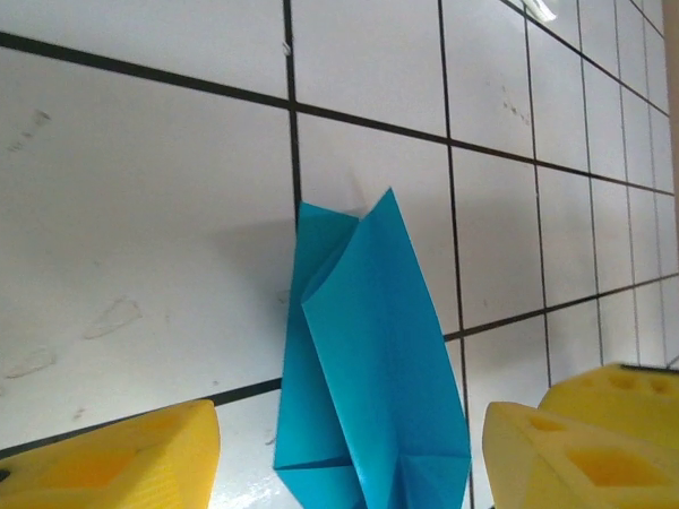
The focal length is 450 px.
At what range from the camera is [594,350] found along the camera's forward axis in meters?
0.357

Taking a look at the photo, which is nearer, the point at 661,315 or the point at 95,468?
the point at 95,468

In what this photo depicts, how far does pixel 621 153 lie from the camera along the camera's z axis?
43.0 centimetres

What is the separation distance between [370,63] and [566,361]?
0.825 ft

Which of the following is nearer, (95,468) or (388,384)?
(95,468)

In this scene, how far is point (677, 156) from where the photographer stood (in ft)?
1.961

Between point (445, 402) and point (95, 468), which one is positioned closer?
point (95, 468)

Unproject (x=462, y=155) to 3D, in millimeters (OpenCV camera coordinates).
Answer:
(66, -53, 241)

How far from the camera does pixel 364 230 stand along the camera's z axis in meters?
0.170

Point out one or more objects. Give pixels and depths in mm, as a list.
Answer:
- paper plane (375,405): 156 mm

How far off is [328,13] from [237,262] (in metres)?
0.110

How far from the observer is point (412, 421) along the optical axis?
0.165 m

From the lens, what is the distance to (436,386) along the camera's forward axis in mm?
163

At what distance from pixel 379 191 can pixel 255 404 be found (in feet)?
0.333

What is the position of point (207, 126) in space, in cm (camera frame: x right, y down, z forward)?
(-4.2, -4.1, 14.4)

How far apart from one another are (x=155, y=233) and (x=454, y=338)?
0.512 ft

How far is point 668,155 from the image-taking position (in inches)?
21.89

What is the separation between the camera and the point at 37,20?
11.5 cm
